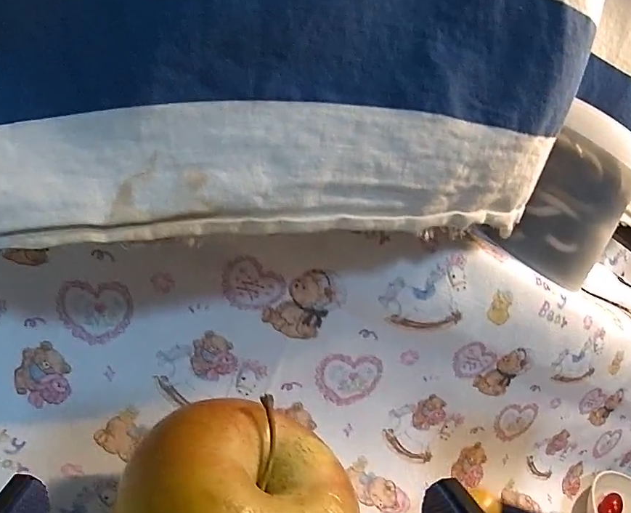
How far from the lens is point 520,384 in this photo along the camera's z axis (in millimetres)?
251

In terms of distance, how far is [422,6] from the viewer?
0.141 m

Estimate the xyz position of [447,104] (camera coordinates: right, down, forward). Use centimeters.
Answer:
(4.9, -5.6, 15.2)

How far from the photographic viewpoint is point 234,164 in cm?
13.5

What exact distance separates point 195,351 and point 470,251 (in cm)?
14.4

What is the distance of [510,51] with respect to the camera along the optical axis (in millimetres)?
152

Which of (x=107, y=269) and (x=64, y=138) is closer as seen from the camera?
(x=64, y=138)

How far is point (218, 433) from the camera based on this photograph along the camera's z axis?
0.413ft

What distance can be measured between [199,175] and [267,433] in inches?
3.39

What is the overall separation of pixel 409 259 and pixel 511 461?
0.594 ft

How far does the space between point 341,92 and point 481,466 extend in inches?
9.75

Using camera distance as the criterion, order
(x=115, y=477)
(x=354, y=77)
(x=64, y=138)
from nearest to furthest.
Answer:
(x=64, y=138) < (x=354, y=77) < (x=115, y=477)

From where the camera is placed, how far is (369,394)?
0.231 meters

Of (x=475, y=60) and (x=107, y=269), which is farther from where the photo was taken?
(x=107, y=269)

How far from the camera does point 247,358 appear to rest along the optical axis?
0.686ft

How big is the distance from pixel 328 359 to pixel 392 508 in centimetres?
9.6

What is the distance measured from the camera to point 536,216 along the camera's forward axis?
0.248m

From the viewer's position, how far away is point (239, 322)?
20.3cm

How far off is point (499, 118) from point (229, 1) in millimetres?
105

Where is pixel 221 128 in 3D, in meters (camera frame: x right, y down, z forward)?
(-0.027, -0.040, 0.132)

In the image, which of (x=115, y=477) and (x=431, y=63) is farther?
(x=115, y=477)

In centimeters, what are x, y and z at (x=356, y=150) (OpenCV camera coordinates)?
(1.5, -3.6, 14.7)

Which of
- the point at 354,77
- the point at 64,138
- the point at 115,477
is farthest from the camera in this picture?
the point at 115,477
